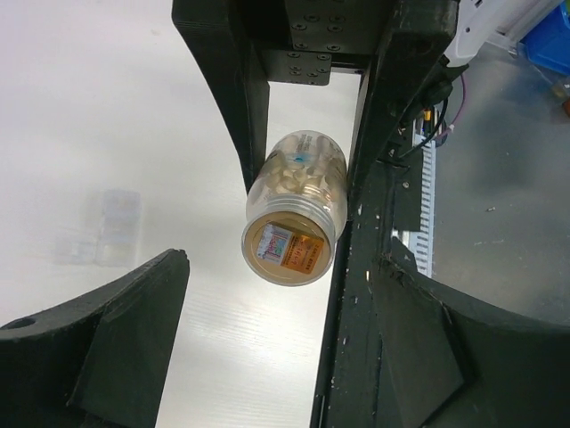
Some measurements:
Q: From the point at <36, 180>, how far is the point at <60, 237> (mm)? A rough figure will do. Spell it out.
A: seventy-seven millimetres
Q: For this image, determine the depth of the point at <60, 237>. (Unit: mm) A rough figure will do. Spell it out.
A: three hundred ninety-five millimetres
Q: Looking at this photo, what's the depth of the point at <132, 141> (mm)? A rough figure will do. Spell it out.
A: four hundred fifty-three millimetres
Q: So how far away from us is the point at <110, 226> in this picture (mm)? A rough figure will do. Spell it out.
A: four hundred twelve millimetres
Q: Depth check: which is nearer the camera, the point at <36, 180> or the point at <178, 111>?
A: the point at <36, 180>
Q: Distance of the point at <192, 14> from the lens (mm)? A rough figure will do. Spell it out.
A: one hundred twenty-three millimetres
